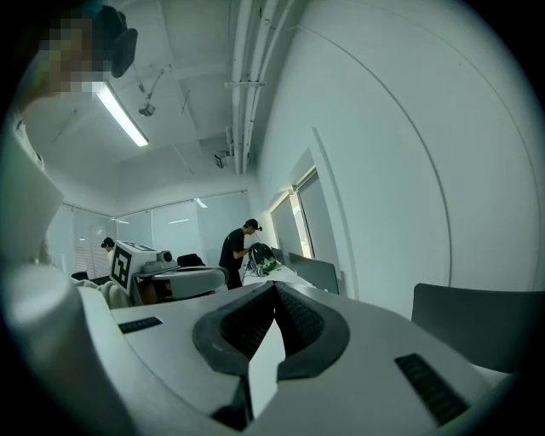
**What distance separates the spot at pixel 177,249 from the camera? [m]**
2.20 metres

**Measure the straight-line distance from the spot at pixel 213,186 to the spot at pixel 177,249. [m]**
1.54 metres

**How far does the spot at pixel 257,209 sit from the spot at pixel 388,269? [m]**
2.50 metres

**What's the range from the camera to the spot at pixel 257,209? [m]**
2.73 metres

**Distance, the spot at pixel 191,174 to the spot at pixel 179,245? [m]**
1.56 metres

